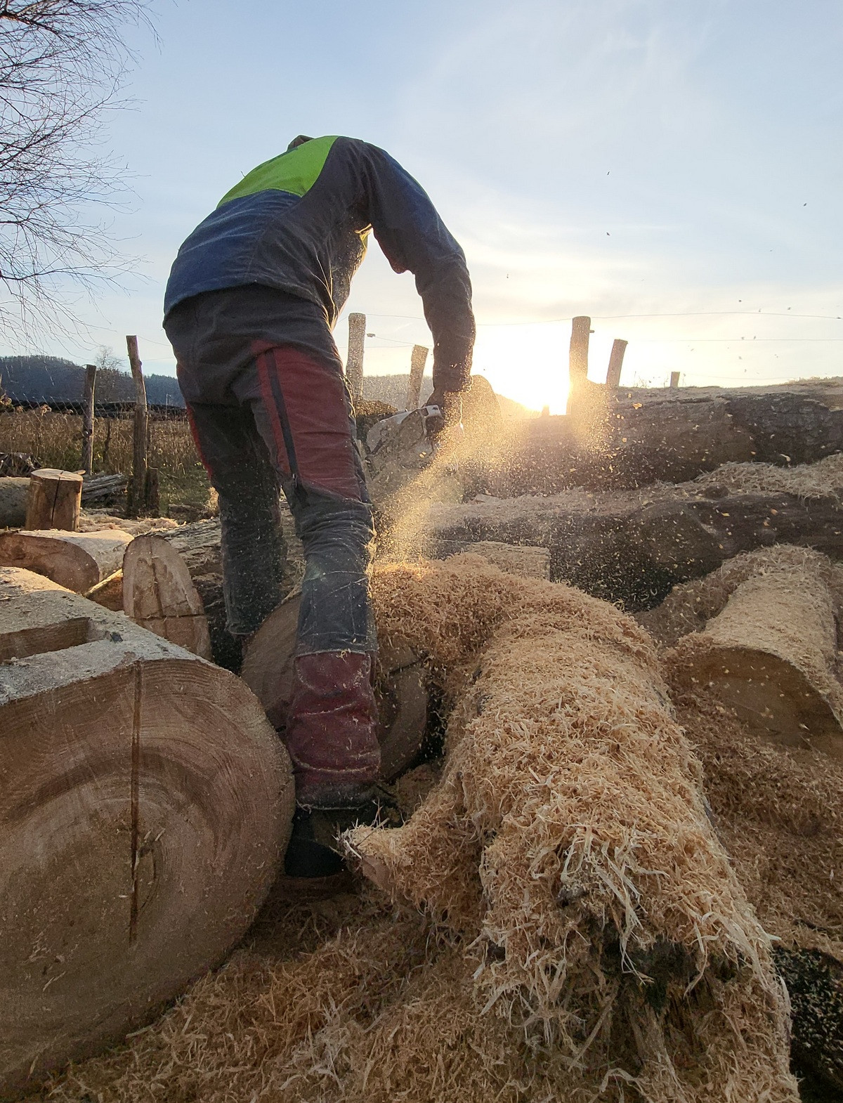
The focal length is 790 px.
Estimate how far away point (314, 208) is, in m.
1.442
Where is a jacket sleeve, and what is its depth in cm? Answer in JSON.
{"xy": [426, 263], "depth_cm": 157.7}
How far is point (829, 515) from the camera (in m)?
2.679
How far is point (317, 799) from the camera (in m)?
1.229
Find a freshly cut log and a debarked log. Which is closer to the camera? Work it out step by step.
Freshly cut log: at (388, 685), depth ≈ 150.6 cm
Debarked log: at (164, 595), depth ≈ 206.8 cm
Depths: 150.6 < 206.8
Closer: freshly cut log
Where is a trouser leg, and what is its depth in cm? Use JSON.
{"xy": [329, 576], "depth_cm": 131.1}
